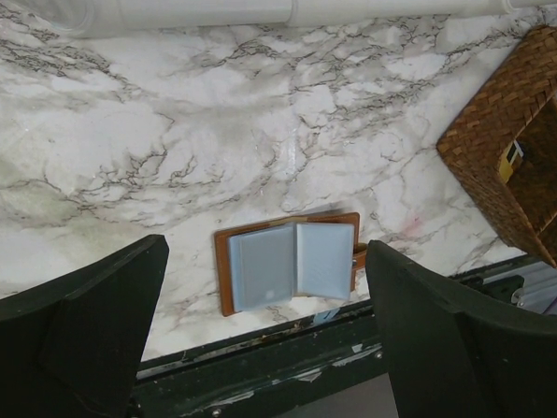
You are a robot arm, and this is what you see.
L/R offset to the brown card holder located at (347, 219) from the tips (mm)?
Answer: 79 mm to the right
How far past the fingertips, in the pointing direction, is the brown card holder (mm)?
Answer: around 150 mm
